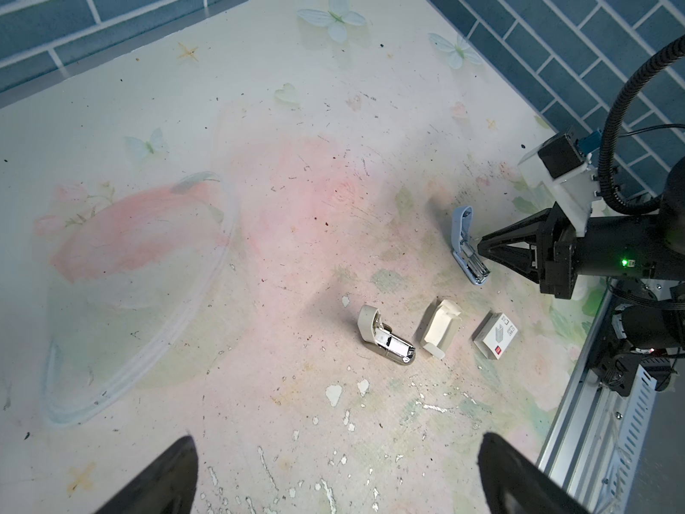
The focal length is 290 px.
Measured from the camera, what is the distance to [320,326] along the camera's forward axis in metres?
0.330

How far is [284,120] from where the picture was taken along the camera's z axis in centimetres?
41.2

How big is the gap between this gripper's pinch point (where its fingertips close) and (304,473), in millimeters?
239

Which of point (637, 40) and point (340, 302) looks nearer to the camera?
point (340, 302)

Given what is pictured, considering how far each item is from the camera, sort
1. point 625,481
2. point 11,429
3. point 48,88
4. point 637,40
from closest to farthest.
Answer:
point 11,429 < point 48,88 < point 625,481 < point 637,40

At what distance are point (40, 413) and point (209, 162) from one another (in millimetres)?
282

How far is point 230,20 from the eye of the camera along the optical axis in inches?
17.50

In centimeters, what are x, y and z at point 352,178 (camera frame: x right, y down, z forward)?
(1.4, -9.9, 41.2)

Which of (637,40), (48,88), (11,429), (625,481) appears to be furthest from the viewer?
(637,40)

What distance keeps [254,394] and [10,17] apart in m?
0.442

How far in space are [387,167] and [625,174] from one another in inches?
20.88

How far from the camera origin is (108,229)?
0.302 metres

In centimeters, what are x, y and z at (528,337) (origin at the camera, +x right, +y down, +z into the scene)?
(26.4, 10.8, 40.8)

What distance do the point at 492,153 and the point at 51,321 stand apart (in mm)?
625

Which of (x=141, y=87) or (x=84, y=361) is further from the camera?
(x=141, y=87)

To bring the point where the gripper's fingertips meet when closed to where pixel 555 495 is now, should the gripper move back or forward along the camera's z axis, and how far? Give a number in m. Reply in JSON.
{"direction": "back", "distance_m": 0.026}

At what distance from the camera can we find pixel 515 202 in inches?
19.25

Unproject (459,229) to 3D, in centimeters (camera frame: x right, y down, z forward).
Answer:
(16.3, -3.3, 41.0)

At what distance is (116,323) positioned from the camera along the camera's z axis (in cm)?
27.5

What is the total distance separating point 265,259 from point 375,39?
1.380 feet

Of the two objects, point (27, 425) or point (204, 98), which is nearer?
point (27, 425)

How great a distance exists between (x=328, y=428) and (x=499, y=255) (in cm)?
27.7

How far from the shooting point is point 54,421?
0.236 meters

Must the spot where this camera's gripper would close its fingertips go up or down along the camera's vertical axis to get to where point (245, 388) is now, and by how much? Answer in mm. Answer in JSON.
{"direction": "down", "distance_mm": 69}

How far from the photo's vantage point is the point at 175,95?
378mm

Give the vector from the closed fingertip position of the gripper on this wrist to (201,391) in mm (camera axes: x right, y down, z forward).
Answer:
(-137, 67, 185)

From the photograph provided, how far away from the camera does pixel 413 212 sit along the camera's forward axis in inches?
16.63
